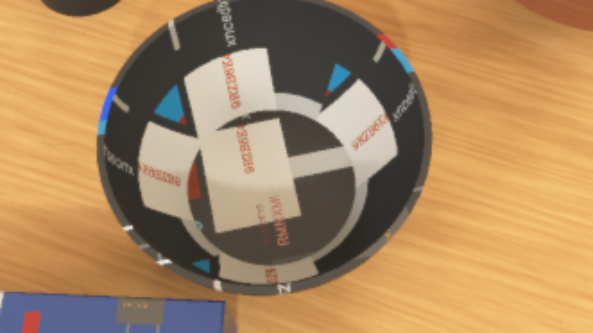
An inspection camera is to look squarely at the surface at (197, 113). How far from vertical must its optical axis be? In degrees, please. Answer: 59°
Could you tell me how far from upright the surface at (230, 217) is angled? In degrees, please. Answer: 90°
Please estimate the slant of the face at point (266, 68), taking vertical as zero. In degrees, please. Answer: 28°
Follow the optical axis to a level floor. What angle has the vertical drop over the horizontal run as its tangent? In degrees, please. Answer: 66°
